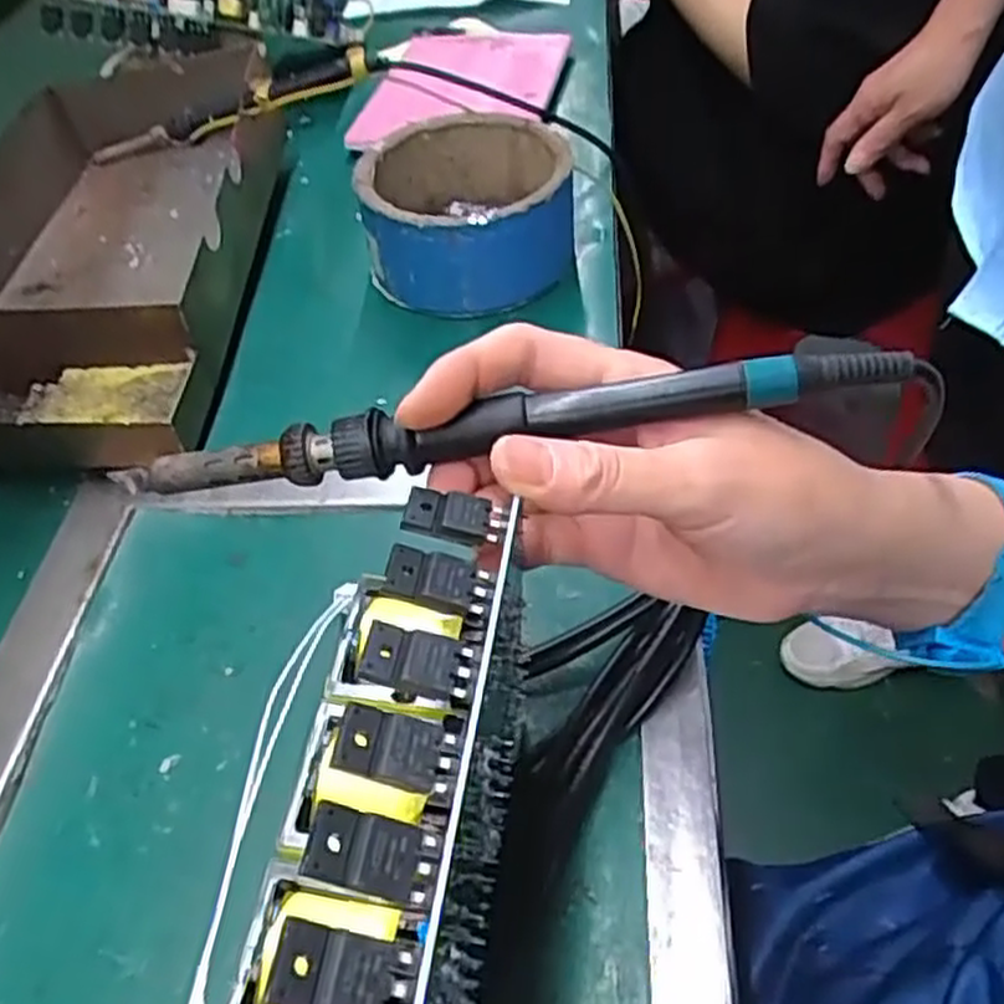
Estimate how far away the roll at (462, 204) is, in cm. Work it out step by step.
Edge pixels: (353, 190), (573, 190)
Actual span across the line of sight ≈ 13.0 cm
Apparent span = 573 - 353 = 220 px
Focal length ≈ 890 px
Depth = focal length × actual span / apparent span = 890 × 13.0 / 220 = 52.6 cm
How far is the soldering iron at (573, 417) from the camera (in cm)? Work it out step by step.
Edge pixels: (112, 474), (941, 401)
Actual span across the line of sight ≈ 24.4 cm
Apparent span = √((941 - 112)² + (474 - 401)²) = 832 px
Depth = focal length × actual span / apparent span = 890 × 24.4 / 832 = 26.1 cm
